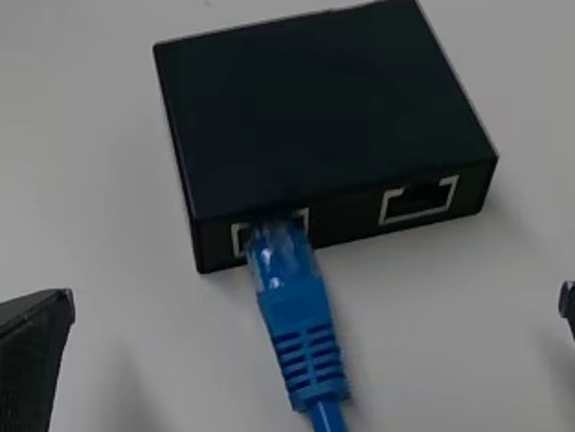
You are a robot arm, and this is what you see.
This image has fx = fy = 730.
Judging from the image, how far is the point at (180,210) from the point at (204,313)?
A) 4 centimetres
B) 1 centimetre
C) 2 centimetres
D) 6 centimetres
C

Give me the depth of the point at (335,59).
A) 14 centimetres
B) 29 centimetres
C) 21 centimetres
A

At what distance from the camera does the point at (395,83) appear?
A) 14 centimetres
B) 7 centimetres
A

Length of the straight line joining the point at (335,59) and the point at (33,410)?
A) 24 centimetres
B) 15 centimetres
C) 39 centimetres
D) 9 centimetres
D

